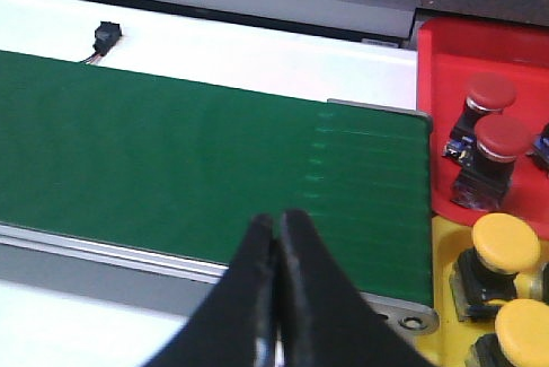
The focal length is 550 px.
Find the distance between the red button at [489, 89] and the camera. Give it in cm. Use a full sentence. The distance from the camera to the red button at [489, 89] is 42.0 centimetres.
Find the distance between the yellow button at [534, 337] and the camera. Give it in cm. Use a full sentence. The distance from the camera to the yellow button at [534, 337] is 28.4 centimetres.
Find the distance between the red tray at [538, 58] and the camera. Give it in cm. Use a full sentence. The distance from the camera to the red tray at [538, 58] is 55.7 centimetres.
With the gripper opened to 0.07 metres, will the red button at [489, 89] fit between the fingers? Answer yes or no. Yes
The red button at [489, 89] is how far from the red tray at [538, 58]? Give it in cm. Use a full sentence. Going straight from the red tray at [538, 58] to the red button at [489, 89] covers 17.3 centimetres.
